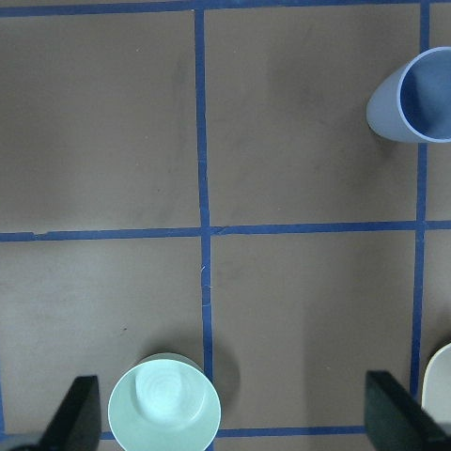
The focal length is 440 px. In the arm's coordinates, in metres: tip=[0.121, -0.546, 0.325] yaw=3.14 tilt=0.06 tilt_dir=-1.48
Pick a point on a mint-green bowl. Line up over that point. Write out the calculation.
Mint-green bowl: pixel (165, 405)
Spot straight below the gripper: (210, 261)
Error right in the image ≈ -0.056 m
Error up in the image ≈ -0.167 m
Image right, in the arm's axes = (cos(yaw), sin(yaw)) = (cos(3.14), sin(3.14)) = (-1.000, 0.002)
Image up, in the arm's axes = (-sin(yaw), cos(yaw)) = (-0.002, -1.000)
Move = error right × image right + error up × image up = -0.056 × (-1.000, 0.002) + (-0.167) × (-0.002, -1.000) = (0.056, 0.167) m
New position = tip + move = (0.121, -0.546) + (0.056, 0.167) = (0.177, -0.379) m
Length of the move = √(0.056² + 0.167²) = 0.176 m
Already lined up (within 0.02 m)? 0.176 ≥ 0.02, so no
